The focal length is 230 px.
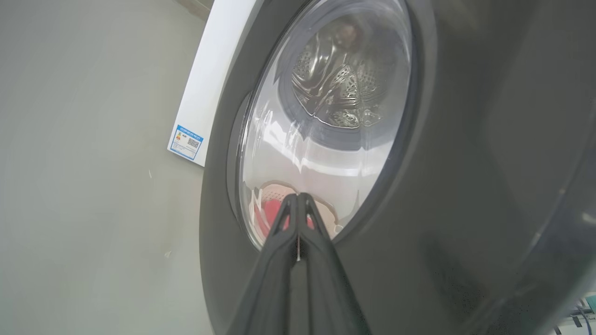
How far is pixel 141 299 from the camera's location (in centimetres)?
47.0

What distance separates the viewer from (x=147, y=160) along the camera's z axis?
2.097 ft

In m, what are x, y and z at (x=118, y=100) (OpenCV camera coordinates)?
(-0.539, -0.184, 0.670)

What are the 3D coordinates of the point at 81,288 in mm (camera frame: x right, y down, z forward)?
(-425, 249, 424)

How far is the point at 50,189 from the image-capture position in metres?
0.477

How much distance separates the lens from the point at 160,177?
25.04 inches

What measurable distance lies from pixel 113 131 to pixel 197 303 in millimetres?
509

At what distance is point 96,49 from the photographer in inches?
27.58

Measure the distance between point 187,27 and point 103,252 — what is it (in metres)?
0.977

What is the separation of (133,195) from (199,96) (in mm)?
309

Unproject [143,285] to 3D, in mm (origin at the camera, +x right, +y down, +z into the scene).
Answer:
(-336, 272, 486)

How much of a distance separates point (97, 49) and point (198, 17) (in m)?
0.545

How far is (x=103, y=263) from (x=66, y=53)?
0.628 metres

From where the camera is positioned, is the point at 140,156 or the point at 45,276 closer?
the point at 45,276

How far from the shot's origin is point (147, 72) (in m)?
0.769

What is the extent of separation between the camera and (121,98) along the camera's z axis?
67.9 cm

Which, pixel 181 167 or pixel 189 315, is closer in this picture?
pixel 189 315

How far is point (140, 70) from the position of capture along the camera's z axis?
29.64 inches

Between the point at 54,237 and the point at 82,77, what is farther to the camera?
the point at 82,77

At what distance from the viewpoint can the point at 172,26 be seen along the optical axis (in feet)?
3.133

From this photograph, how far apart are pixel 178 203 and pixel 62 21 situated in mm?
700
